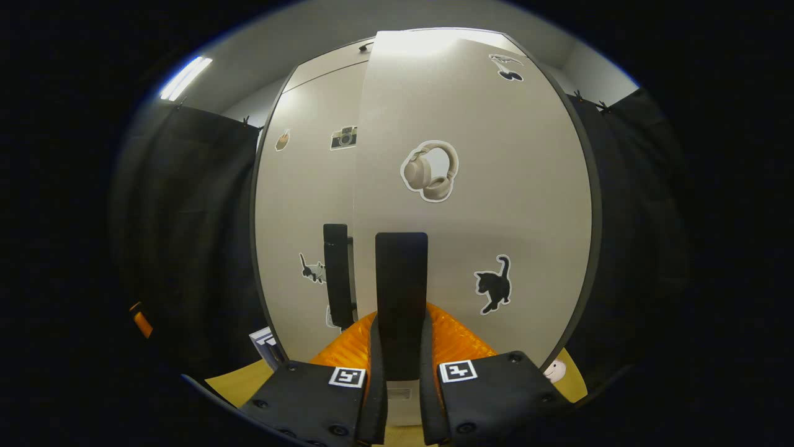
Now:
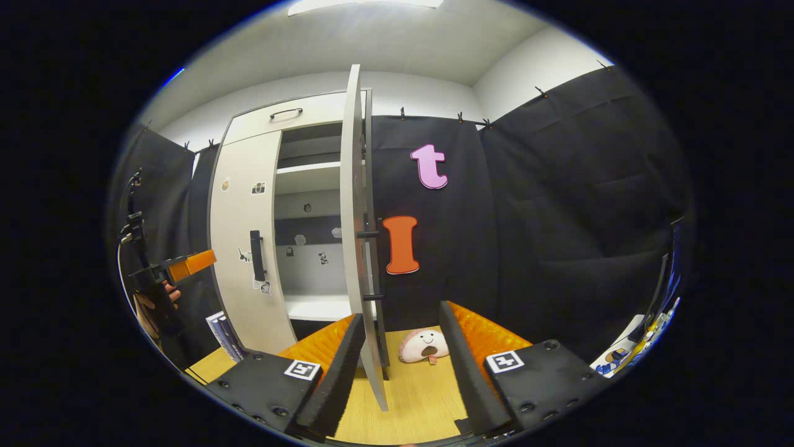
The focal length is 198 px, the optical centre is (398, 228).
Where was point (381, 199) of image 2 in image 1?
hidden
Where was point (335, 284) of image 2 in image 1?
hidden
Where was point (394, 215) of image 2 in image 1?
hidden
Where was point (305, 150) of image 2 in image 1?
hidden
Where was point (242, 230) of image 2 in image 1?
[309, 215]
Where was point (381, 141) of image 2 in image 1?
hidden
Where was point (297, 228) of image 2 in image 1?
hidden
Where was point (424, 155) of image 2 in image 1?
hidden
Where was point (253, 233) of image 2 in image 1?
[333, 226]
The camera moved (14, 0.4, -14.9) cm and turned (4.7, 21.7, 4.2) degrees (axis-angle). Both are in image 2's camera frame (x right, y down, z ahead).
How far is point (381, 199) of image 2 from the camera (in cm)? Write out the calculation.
In image 1: hidden, so can't triangulate
Depth ~ 66.2 cm
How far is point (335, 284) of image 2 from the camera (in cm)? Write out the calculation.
In image 1: hidden, so can't triangulate
Depth ~ 48.5 cm
